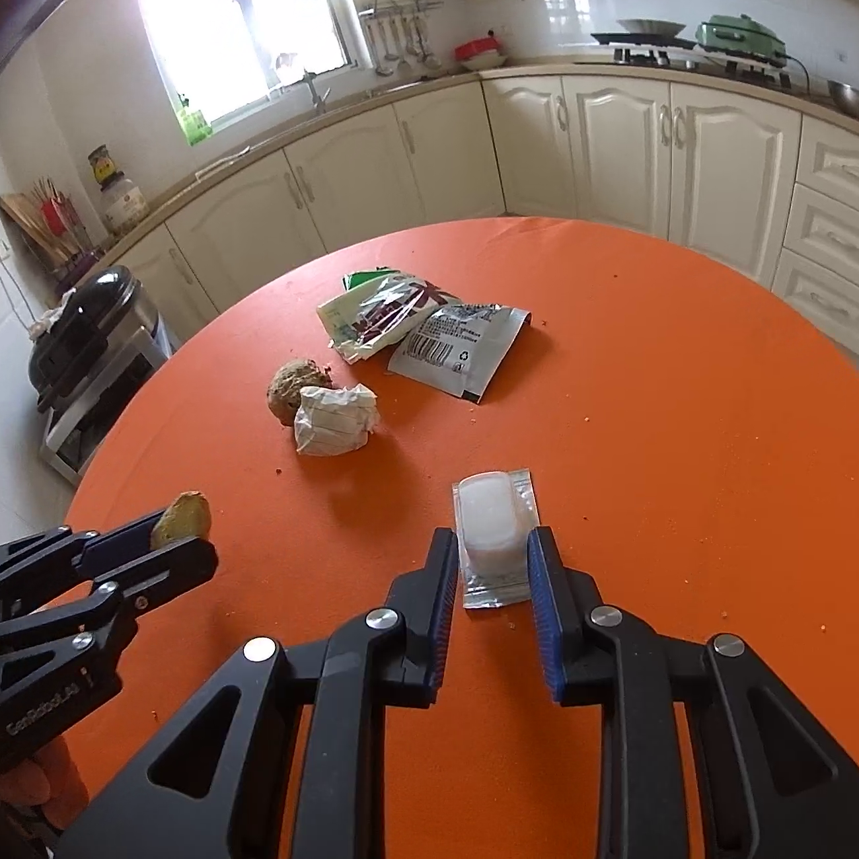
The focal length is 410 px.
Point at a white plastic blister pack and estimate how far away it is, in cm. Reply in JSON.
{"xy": [494, 522], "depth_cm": 12.9}
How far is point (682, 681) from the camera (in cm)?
6.3
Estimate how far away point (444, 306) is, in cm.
21.6
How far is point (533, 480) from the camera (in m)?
0.16
